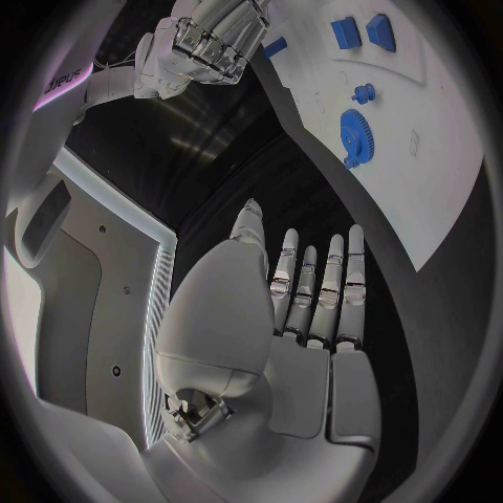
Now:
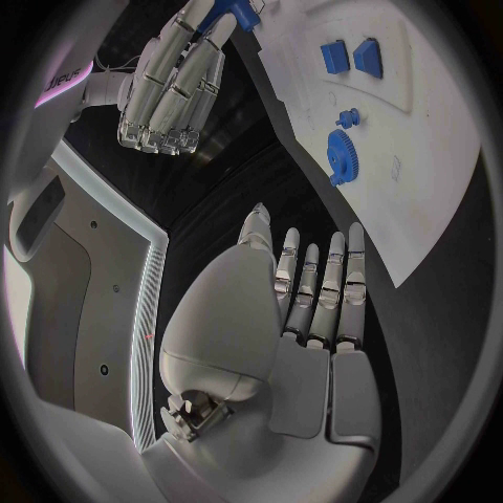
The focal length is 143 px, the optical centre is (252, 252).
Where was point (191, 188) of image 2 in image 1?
[197, 186]
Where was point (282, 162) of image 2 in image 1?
[288, 154]
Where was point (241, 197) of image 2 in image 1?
[249, 192]
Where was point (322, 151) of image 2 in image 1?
[333, 134]
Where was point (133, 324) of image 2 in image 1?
[144, 325]
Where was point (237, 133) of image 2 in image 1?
[241, 128]
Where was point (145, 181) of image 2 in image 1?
[151, 183]
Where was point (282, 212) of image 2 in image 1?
[290, 204]
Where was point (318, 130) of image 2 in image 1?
[328, 113]
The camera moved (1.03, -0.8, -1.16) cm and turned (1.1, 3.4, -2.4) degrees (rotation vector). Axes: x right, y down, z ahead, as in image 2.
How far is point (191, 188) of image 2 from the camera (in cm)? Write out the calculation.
Match in image 1: (197, 186)
Lens distortion: too large to triangulate
Depth by eye ≈ 118.5 cm
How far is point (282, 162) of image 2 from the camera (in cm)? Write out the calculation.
Match in image 1: (288, 154)
Lens distortion: too large to triangulate
Depth by eye ≈ 89.3 cm
